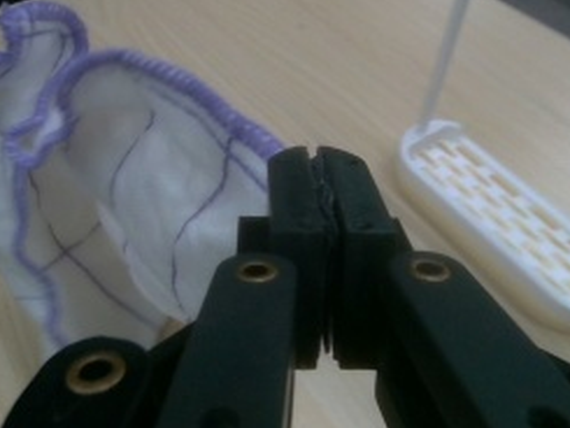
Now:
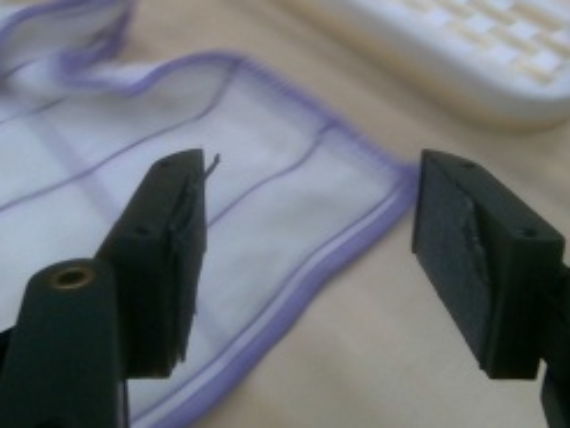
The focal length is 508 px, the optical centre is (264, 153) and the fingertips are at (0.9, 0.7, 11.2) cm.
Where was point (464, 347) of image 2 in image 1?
out of view
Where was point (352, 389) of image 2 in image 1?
out of view
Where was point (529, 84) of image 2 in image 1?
out of view
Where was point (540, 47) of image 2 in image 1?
out of view
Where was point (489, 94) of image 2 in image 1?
[547, 301]
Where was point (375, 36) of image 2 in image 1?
[471, 240]
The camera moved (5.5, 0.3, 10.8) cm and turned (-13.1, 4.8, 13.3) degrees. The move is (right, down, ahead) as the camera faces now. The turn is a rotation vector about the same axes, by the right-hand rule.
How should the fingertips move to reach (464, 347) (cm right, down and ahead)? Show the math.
Match in image 1: out of view, so can't triangulate
Depth ≈ 16.7 cm
Right of the camera = (x - centre x) * depth / focal length = (464 - 264) * 16.7 / 508 = 6.6 cm
Down from the camera = (y - centre y) * depth / focal length = (347 - 153) * 16.7 / 508 = 6.4 cm
Offset = (right, down, depth) - fingertips = (6.6, 6.4, 16.7) - (0.9, 0.7, 11.2) = (5.7, 5.7, 5.5) cm
Between the fingers? no
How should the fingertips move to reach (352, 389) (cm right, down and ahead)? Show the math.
Match in image 1: out of view, so can't triangulate
Depth ≈ 16.2 cm
Right of the camera = (x - centre x) * depth / focal length = (352 - 264) * 16.2 / 508 = 2.8 cm
Down from the camera = (y - centre y) * depth / focal length = (389 - 153) * 16.2 / 508 = 7.5 cm
Offset = (right, down, depth) - fingertips = (2.8, 7.5, 16.2) - (0.9, 0.7, 11.2) = (1.9, 6.8, 5.0) cm
Between the fingers? no
